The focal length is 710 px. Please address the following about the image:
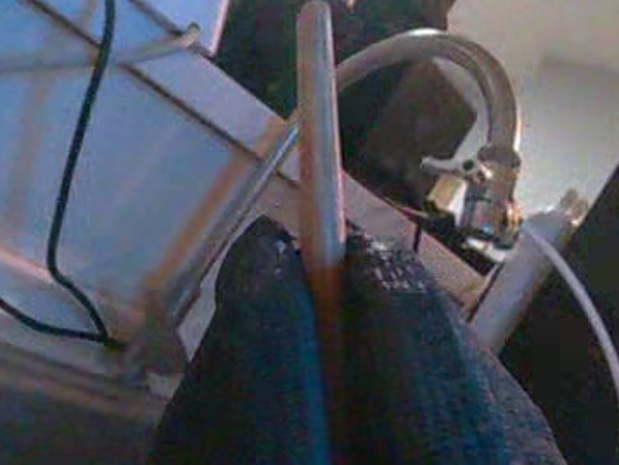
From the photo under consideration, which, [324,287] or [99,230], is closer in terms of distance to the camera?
[324,287]

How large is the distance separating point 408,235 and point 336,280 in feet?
1.95

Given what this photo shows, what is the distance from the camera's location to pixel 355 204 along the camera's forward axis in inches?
24.98

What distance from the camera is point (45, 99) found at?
1.516ft

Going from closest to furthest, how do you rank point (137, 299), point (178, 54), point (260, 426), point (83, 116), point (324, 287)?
point (260, 426) < point (324, 287) < point (83, 116) < point (178, 54) < point (137, 299)

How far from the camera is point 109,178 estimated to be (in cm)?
50.4

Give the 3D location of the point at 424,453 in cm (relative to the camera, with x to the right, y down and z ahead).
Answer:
(1.0, 1.9, 6.2)

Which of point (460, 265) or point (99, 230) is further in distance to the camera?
point (460, 265)

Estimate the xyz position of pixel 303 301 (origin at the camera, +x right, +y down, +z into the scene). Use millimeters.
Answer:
(-1, 8, 78)

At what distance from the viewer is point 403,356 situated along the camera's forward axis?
0.07m

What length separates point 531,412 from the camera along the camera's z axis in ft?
0.22

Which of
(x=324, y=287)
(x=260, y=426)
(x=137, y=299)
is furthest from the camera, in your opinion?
(x=137, y=299)

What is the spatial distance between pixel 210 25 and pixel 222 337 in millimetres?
419

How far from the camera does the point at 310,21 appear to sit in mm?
122

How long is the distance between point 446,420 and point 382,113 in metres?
0.63

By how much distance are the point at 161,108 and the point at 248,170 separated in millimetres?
95

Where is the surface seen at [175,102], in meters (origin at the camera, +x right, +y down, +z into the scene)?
(-0.100, -0.096, 0.509)

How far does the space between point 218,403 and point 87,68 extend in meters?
0.45

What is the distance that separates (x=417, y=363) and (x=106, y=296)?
0.50 meters

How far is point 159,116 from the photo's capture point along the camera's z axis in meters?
0.51

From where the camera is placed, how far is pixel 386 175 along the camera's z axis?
69.9 cm

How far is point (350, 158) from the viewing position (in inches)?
26.74
